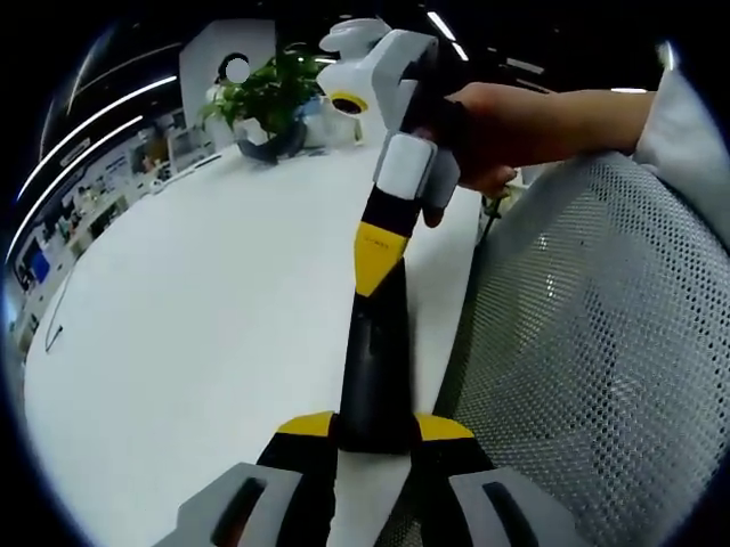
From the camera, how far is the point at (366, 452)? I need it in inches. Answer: The depth is 4 in.
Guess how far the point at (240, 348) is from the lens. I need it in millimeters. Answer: I'd estimate 153 mm.
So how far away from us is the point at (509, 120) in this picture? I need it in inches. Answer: Roughly 4 in from the viewpoint.
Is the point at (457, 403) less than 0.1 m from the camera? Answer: No.
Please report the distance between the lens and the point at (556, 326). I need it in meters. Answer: That's 0.10 m.
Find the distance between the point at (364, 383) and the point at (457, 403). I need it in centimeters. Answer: It's about 7 cm.
